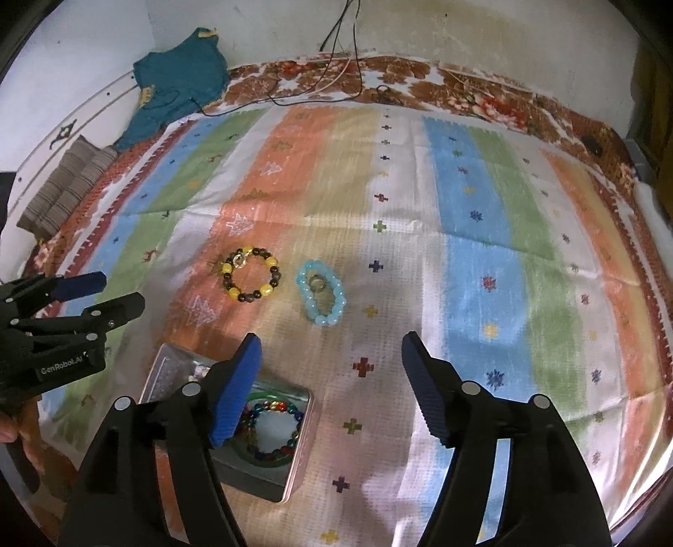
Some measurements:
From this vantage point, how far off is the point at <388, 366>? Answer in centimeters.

22.9 cm.

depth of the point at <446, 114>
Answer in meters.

0.517 m.

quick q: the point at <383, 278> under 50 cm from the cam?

Yep.

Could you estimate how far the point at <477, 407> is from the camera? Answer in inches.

2.6 in.

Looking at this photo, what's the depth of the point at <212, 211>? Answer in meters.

0.352 m.

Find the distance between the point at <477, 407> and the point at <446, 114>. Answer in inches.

26.7 in.

